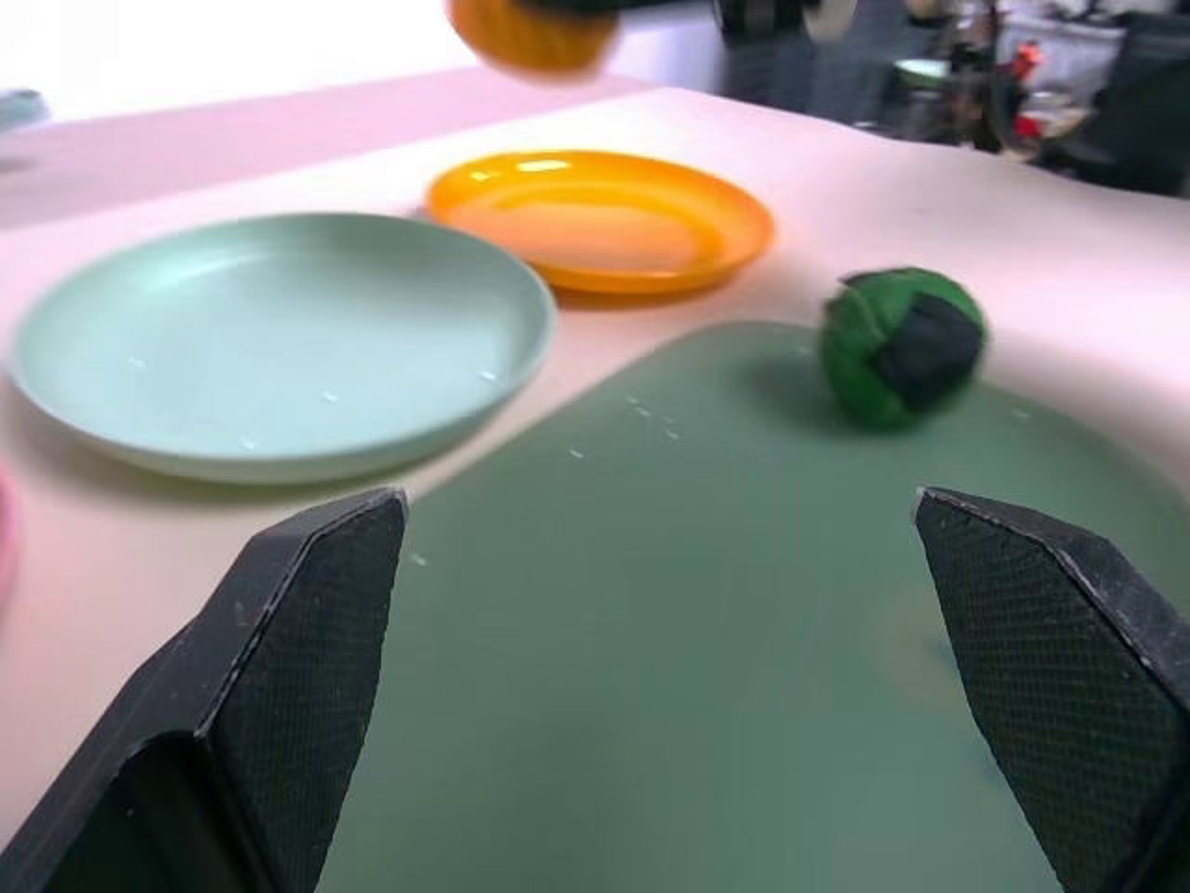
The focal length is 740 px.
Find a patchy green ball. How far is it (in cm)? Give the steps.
Location: (902, 339)
Edges: (820, 347), (984, 347)
Span in the image = 984 - 820 = 164 px
True span ~ 5.5 cm
Depth = focal length * true span / span in the image = 740 * 5.5 / 164 = 24.8 cm
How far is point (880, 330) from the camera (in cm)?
25.4
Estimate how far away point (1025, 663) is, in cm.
7.6
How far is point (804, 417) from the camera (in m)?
0.286
